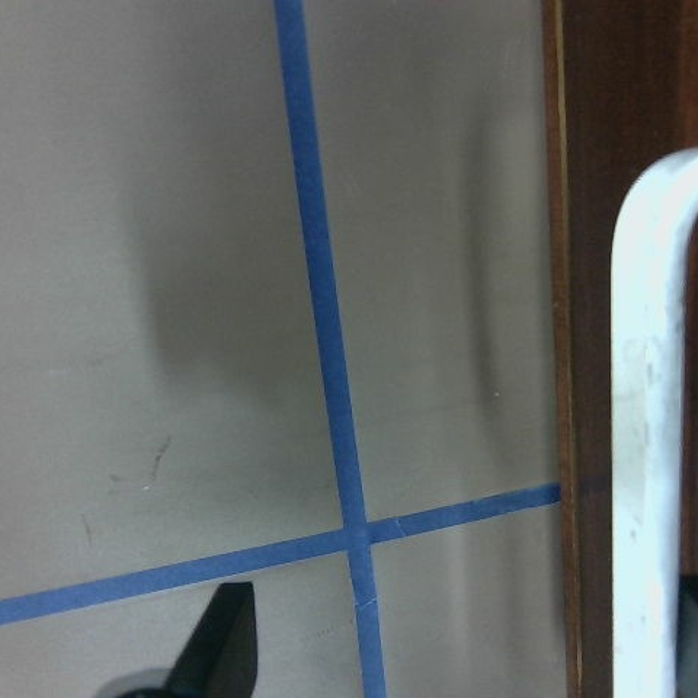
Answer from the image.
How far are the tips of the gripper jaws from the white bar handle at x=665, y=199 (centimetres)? 10.0
